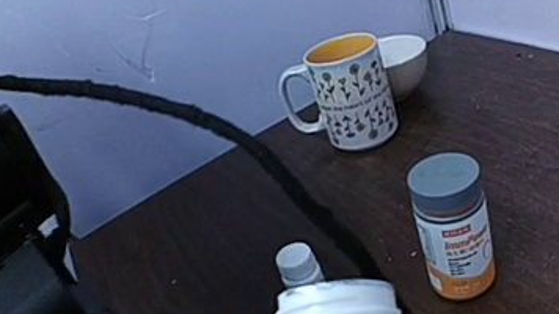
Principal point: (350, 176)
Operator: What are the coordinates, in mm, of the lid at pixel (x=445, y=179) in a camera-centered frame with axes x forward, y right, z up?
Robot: (362, 65, -3)
